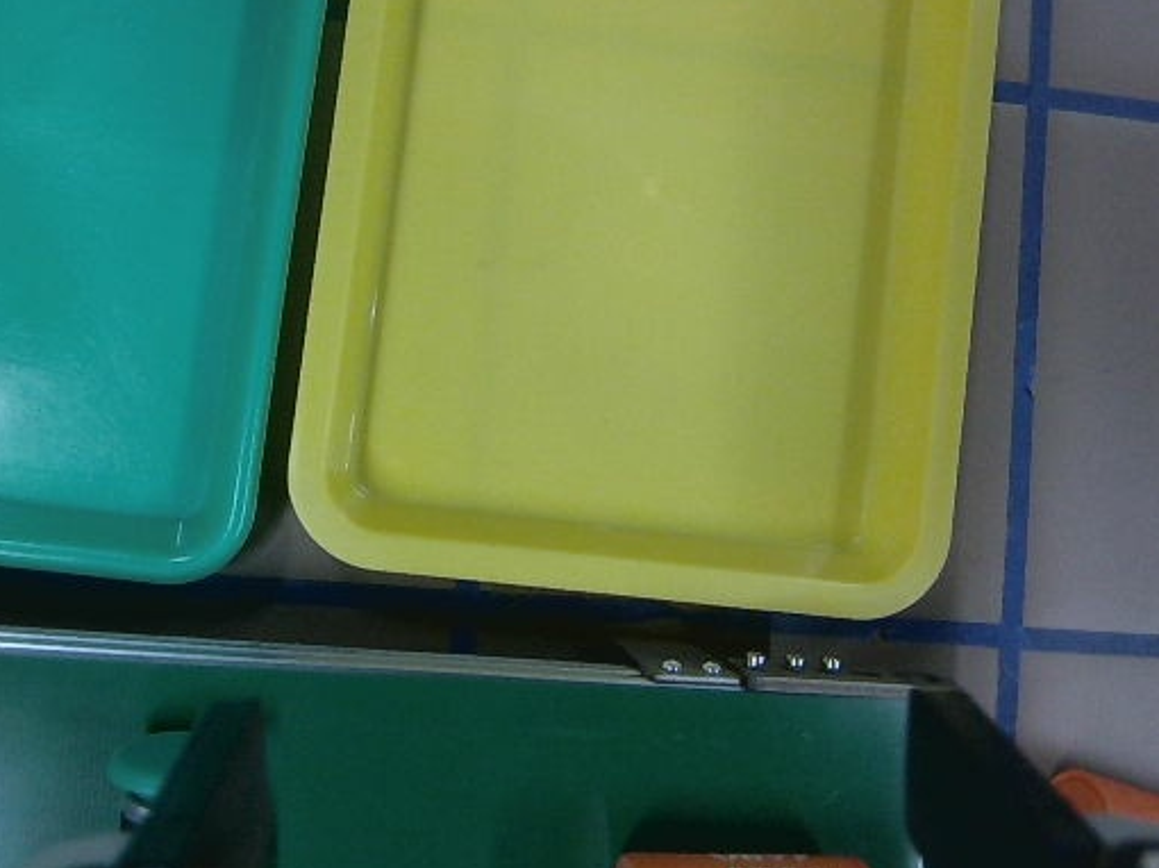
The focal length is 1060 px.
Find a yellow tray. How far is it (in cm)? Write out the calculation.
Location: (644, 280)
Edge pixels: (333, 155), (978, 219)
Apparent size = sqrt((978 - 333)**2 + (219 - 155)**2) = 648 px
True size ~ 26.1 cm
Distance = focal length * true size / apparent size = 1060 * 26.1 / 648 = 42.7 cm
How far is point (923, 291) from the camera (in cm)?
43.8
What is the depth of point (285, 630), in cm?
41.7
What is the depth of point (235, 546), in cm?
39.6
